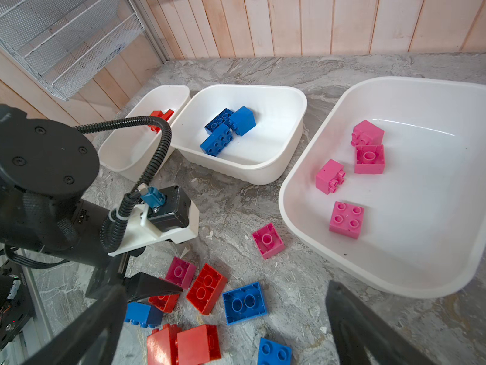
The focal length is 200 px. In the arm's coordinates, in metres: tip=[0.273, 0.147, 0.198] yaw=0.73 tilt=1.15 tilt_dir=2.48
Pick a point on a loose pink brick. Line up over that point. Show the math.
Loose pink brick: pixel (267, 240)
Going straight down, the gripper lands at: (280, 323)
Gap right in the picture ≈ -0.001 m
Gap up in the picture ≈ 0.088 m
Picture right, in the arm's axes = (cos(yaw), sin(yaw)) = (cos(0.73), sin(0.73)) = (0.745, 0.667)
Picture up, in the arm's axes = (-sin(yaw), cos(yaw)) = (-0.667, 0.745)
Move = gap right × picture right + gap up × picture up = -0.001 × (0.745, 0.667) + 0.088 × (-0.667, 0.745) = (-0.059, 0.065) m
Goal = tip + move = (0.273, 0.147) + (-0.059, 0.065) = (0.214, 0.212) m
Length of the move = √((-0.059)² + 0.065²) = 0.088 m
Lined up already (within 0.02 m)? 0.088 ≥ 0.02, so no
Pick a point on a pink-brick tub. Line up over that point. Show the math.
Pink-brick tub: pixel (292, 205)
Going straight down, the gripper lands at: (280, 323)
Gap right in the picture ≈ 0.041 m
Gap up in the picture ≈ 0.112 m
Picture right, in the arm's axes = (cos(yaw), sin(yaw)) = (cos(0.73), sin(0.73)) = (0.745, 0.667)
Picture up, in the arm's axes = (-sin(yaw), cos(yaw)) = (-0.667, 0.745)
Move = gap right × picture right + gap up × picture up = 0.041 × (0.745, 0.667) + 0.112 × (-0.667, 0.745) = (-0.044, 0.111) m
Goal = tip + move = (0.273, 0.147) + (-0.044, 0.111) = (0.229, 0.258) m
Length of the move = √((-0.044)² + 0.111²) = 0.119 m
Lined up already (within 0.02 m)? 0.119 ≥ 0.02, so no
